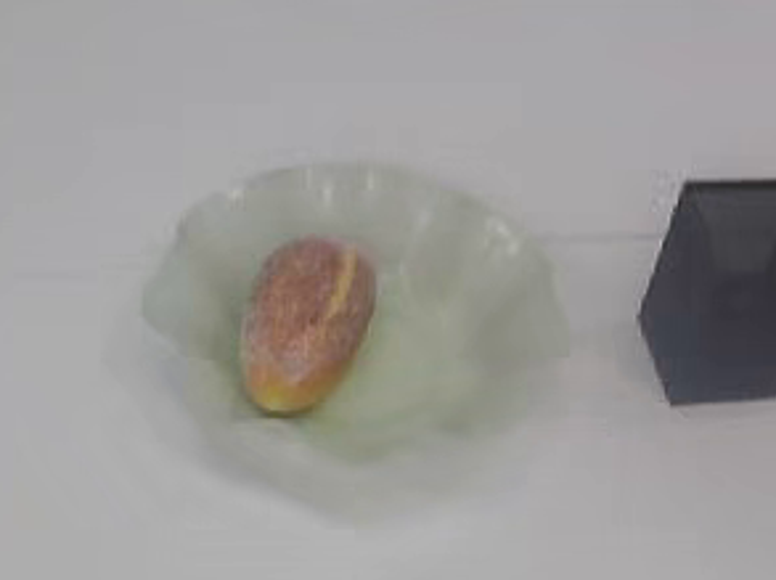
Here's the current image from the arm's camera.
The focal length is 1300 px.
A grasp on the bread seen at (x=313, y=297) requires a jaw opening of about 5.8cm.
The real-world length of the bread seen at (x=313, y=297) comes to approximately 9.8cm.
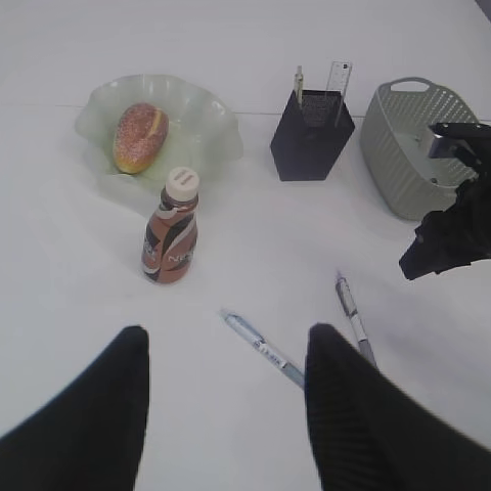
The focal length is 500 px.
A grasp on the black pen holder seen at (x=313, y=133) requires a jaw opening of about 9.3cm.
